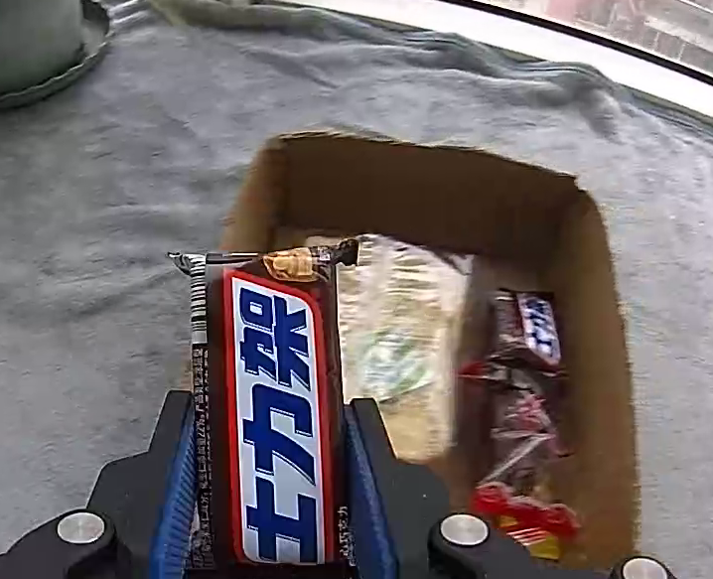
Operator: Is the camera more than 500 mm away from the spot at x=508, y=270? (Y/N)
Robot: N
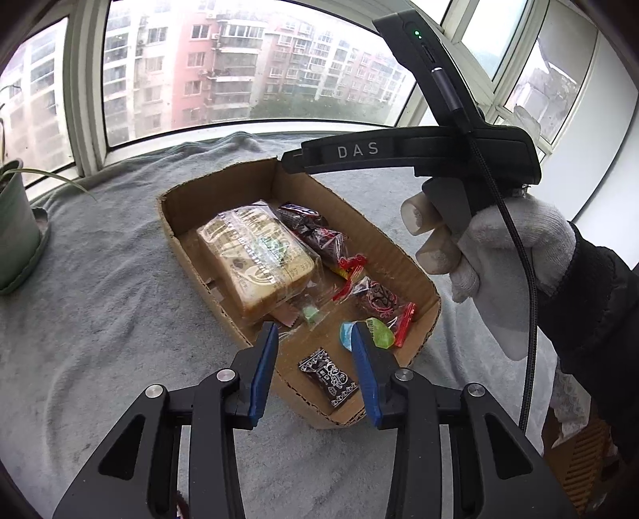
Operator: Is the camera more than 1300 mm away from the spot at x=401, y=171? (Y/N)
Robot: N
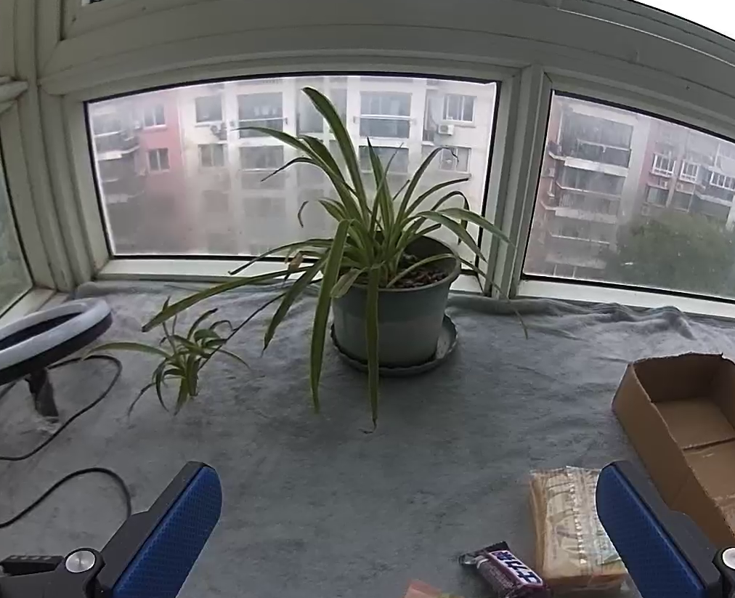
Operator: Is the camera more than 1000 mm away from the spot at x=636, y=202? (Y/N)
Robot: N
